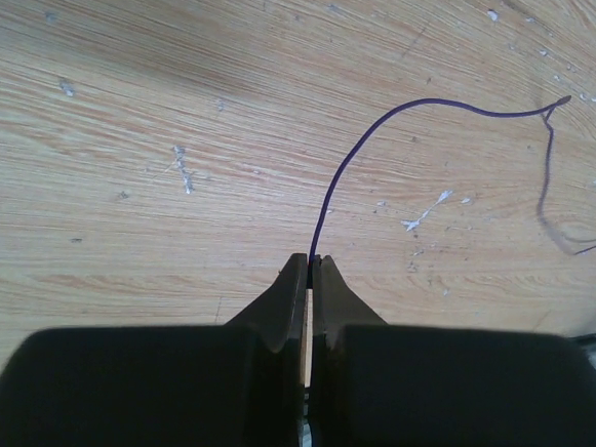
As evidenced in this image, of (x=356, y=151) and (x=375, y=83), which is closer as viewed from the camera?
(x=375, y=83)

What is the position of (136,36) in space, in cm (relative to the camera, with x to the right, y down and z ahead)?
(-5.7, -6.7, 14.3)

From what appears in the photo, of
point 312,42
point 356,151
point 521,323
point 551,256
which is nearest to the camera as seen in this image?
point 312,42

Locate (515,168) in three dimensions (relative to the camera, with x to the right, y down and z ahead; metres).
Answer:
(0.156, -0.039, 0.283)

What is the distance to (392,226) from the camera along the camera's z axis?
0.268 meters

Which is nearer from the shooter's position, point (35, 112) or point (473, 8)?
point (35, 112)

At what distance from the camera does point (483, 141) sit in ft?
0.828

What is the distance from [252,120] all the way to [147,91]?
1.81 inches

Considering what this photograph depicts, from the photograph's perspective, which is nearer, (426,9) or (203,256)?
(426,9)

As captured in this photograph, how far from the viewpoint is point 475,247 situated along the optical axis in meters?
0.329

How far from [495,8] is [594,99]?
0.441 feet

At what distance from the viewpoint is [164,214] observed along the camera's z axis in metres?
0.194

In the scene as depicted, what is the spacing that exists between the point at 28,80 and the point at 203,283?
0.131m

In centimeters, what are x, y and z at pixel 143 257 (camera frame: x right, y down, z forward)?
(-7.8, 1.7, 20.4)

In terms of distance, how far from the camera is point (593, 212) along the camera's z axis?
0.377m

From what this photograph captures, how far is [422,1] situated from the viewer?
0.177 meters

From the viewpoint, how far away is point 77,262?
191 millimetres

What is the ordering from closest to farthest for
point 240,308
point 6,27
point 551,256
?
point 6,27, point 240,308, point 551,256

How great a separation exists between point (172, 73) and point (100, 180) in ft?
0.182

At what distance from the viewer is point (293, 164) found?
205 millimetres

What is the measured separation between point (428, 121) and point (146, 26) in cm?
15.1

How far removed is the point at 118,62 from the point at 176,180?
0.184 feet

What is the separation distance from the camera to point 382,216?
0.846 feet
